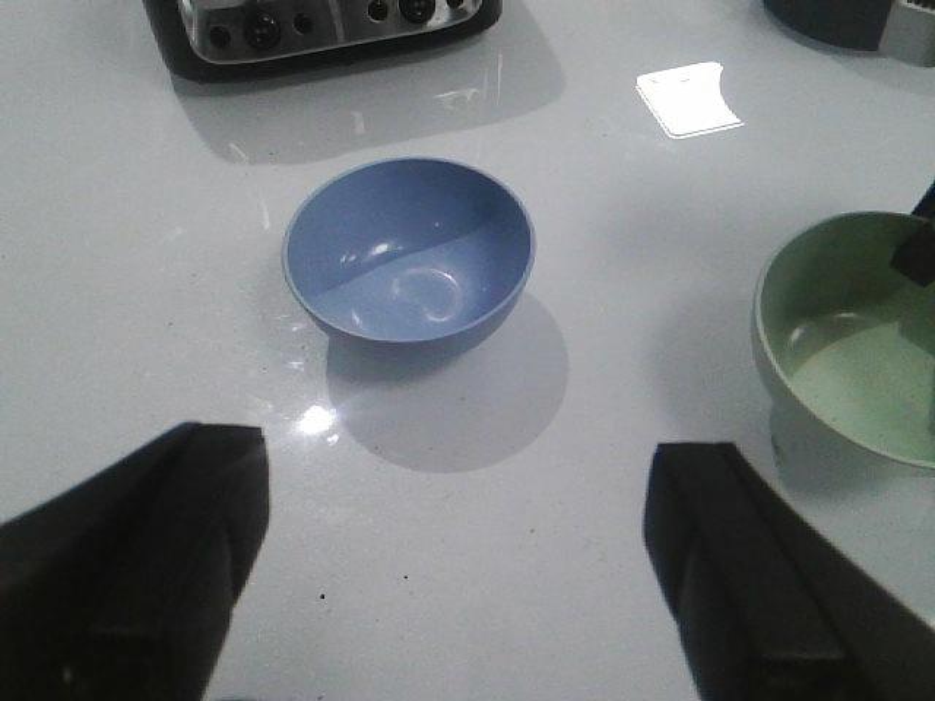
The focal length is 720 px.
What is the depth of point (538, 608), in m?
0.322
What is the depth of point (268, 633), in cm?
31.9
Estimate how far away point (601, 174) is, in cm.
49.2
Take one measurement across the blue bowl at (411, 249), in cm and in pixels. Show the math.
Real span: about 13.3 cm
Edge pixels: (284, 246), (532, 256)
Apparent span = sqrt((532 - 284)^2 + (256 - 246)^2) = 248 px
